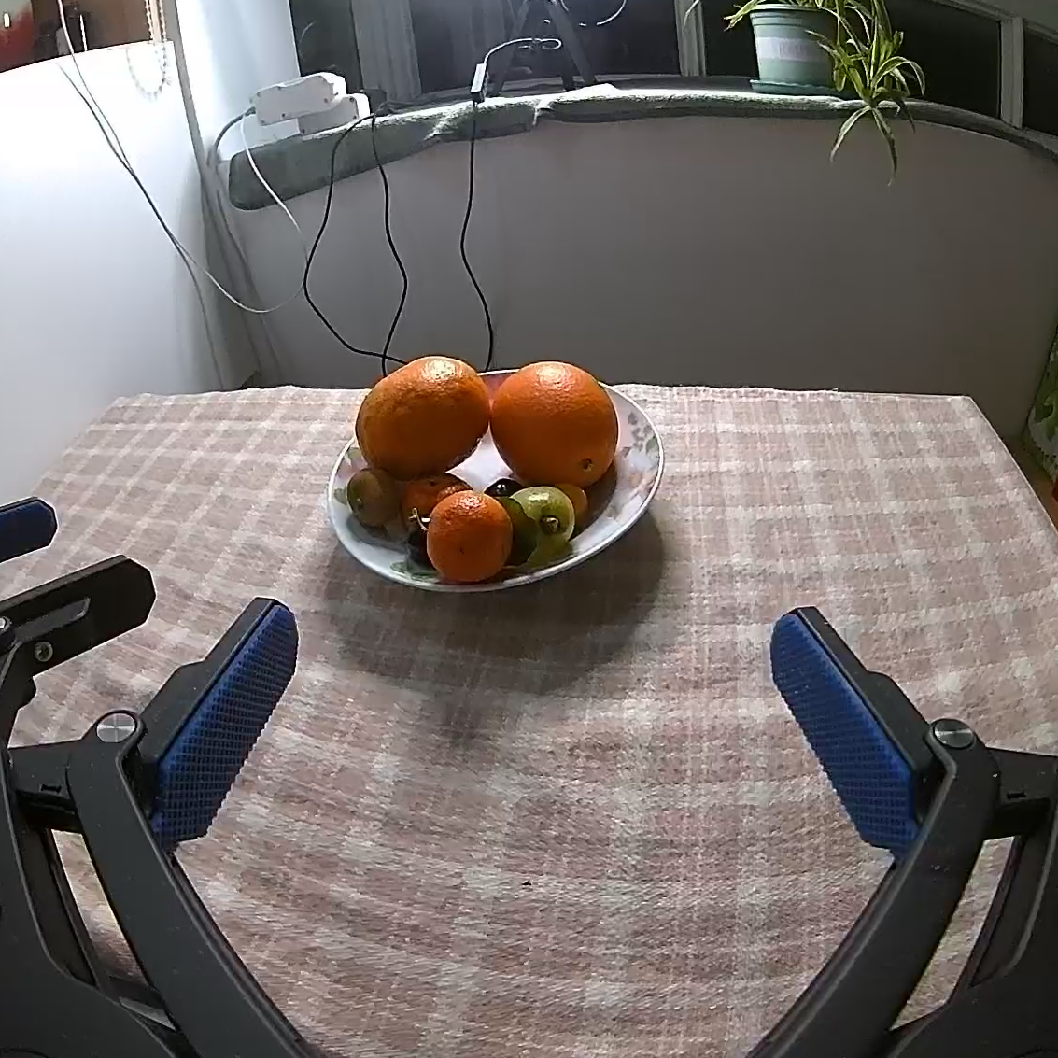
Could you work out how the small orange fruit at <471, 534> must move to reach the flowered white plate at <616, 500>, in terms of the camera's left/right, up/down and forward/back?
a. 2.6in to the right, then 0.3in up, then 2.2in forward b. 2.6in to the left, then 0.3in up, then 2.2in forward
a

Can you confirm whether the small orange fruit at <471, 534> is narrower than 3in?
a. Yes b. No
a

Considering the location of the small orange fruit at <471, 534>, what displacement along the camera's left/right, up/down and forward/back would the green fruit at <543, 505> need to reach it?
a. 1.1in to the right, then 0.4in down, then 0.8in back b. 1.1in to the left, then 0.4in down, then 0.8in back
b

